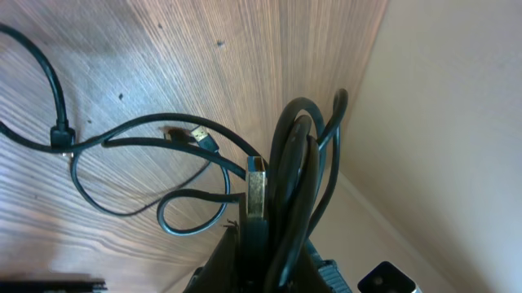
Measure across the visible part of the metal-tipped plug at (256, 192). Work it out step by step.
Real size ≈ 1.9 cm
Opposite edges: (256, 156), (256, 220)
Apparent size = 220 − 156 = 64 px
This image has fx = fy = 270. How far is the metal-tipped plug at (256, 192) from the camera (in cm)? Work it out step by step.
Distance from the camera = focal length × real size ÷ apparent size = 270 × 1.9 ÷ 64 = 8.0 cm
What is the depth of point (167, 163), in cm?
40.6
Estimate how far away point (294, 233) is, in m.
0.072
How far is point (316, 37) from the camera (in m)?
0.405
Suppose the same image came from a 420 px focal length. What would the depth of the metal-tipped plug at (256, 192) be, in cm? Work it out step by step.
Distance from the camera = focal length × real size ÷ apparent size = 420 × 1.9 ÷ 64 = 12.5 cm
